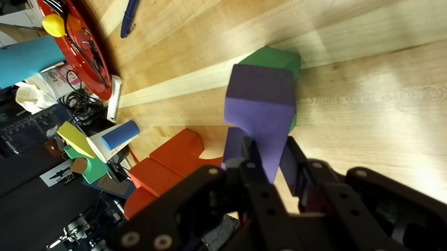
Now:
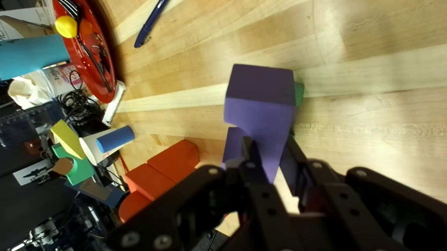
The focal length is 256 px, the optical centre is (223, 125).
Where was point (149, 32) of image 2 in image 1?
[133, 19]
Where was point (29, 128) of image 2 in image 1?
[39, 132]
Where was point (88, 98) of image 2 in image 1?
[89, 97]
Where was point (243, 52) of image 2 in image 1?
[231, 25]
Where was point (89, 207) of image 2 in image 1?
[115, 201]
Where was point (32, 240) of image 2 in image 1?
[67, 235]
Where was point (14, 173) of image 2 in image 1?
[40, 176]
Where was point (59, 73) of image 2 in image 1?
[57, 75]
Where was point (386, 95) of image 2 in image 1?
[396, 54]
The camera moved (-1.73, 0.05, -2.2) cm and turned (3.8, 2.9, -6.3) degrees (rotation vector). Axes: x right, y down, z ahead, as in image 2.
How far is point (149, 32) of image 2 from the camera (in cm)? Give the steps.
Same point in image 1: (133, 19)
Lens distortion: small
Without the rotation = (133, 19) rotated by (-3.8, -2.9, 6.3) degrees = (132, 27)
Shift in x = 132 - 149 = -17 px
Pixels from centre = 132 - 223 = -91 px
Depth = (focal length × move right - pixels from centre × move ahead) / shift = (256 × (-1.73) - (-91) × (-2.2)) / (-17) = (-442.88 - 200.2) / (-17) = -643.08 / (-17) = 37.8 cm
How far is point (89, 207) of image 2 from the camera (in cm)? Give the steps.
Same point in image 1: (115, 201)
Lens distortion: small
Without the rotation = (115, 201) rotated by (-3.8, -2.9, 6.3) degrees = (88, 208)
Shift in x = 88 - 89 = -1 px, too small to triangulate
Depth ≈ 341.8 cm
